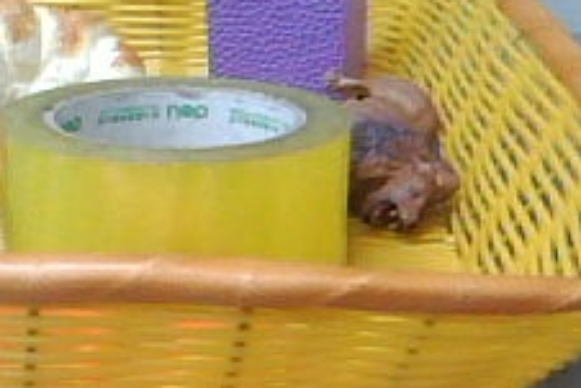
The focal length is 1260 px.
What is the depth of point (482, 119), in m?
0.451
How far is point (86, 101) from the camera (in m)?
0.416
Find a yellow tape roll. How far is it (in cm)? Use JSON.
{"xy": [147, 165], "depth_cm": 34.2}
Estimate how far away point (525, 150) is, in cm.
40.1
